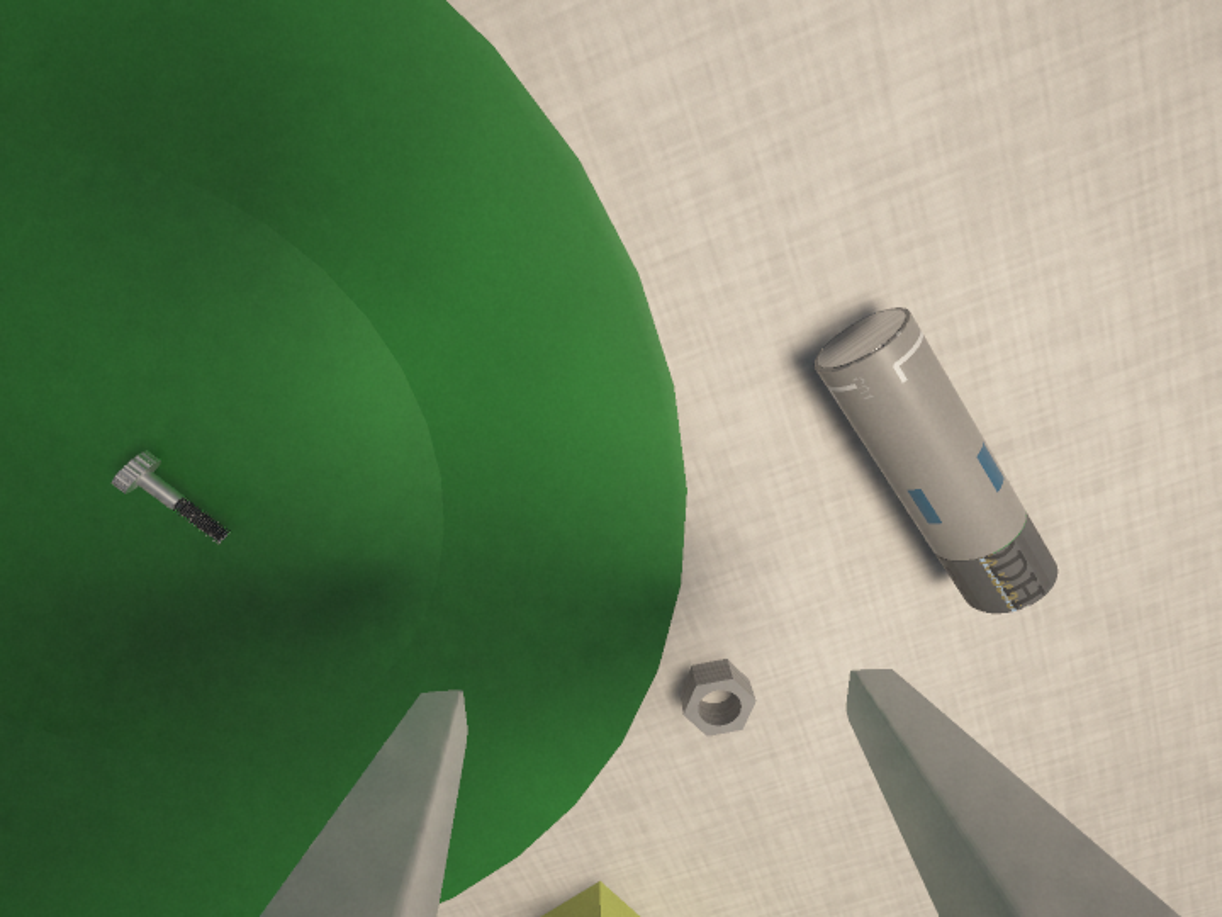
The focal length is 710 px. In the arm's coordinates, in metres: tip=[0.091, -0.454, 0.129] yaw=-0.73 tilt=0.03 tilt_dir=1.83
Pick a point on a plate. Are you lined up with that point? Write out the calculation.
Plate: pixel (326, 410)
Going straight down, the gripper lands at: (642, 567)
Error right in the image: about -0.068 m
Error up in the image: about 0.033 m
Image right, in the arm's axes = (cos(yaw), sin(yaw)) = (cos(-0.73), sin(-0.73)) = (0.745, -0.667)
Image up, in the arm's axes = (-sin(yaw), cos(yaw)) = (0.667, 0.745)
Move = error right * image right + error up * image up = -0.068 * (0.745, -0.667) + 0.033 * (0.667, 0.745) = (-0.029, 0.070) m
New position = tip + move = (0.091, -0.454) + (-0.029, 0.070) = (0.062, -0.384) m
Distance to move = sqrt((-0.029)^2 + 0.070^2) = 0.076 m
Lined up (within 0.02 m)? 0.076 >= 0.02, so no
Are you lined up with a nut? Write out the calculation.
Nut: pixel (722, 710)
Going straight down, the gripper lands at: (642, 567)
Error right in the image: about 0.021 m
Error up in the image: about -0.051 m
Image right, in the arm's axes = (cos(yaw), sin(yaw)) = (cos(-0.73), sin(-0.73)) = (0.745, -0.667)
Image up, in the arm's axes = (-sin(yaw), cos(yaw)) = (0.667, 0.745)
Move = error right * image right + error up * image up = 0.021 * (0.745, -0.667) + (-0.051) * (0.667, 0.745) = (-0.018, -0.052) m
New position = tip + move = (0.091, -0.454) + (-0.018, -0.052) = (0.073, -0.506) m
Distance to move = sqrt((-0.018)^2 + (-0.052)^2) = 0.055 m
Lined up (within 0.02 m)? 0.055 >= 0.02, so no
